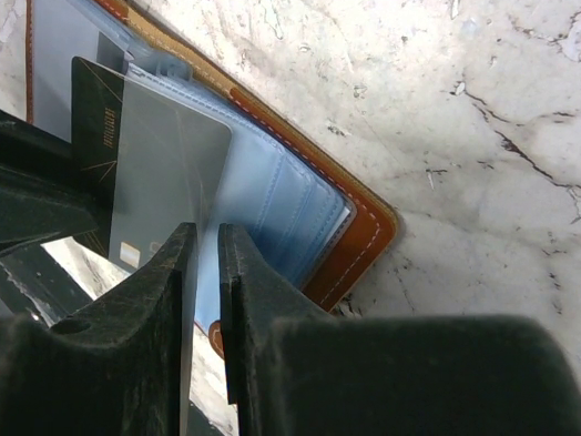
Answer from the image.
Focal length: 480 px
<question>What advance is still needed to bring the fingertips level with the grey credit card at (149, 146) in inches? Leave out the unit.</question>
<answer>0.9</answer>
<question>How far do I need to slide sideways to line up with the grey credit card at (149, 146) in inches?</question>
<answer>left: 0.8</answer>
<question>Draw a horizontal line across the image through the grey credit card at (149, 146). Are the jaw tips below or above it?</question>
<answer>below</answer>
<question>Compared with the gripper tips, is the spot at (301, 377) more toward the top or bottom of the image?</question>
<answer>bottom</answer>
